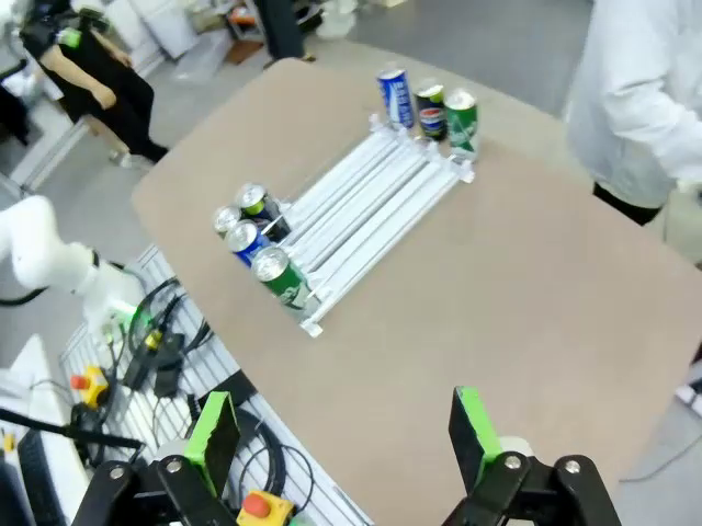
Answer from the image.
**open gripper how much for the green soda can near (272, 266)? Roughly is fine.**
approx. 5 cm

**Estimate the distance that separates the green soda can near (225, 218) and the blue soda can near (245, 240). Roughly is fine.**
approx. 8 cm

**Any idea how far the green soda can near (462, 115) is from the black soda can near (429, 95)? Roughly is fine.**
approx. 8 cm

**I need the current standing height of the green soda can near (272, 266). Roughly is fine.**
approx. 14 cm

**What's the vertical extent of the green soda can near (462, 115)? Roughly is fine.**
approx. 13 cm

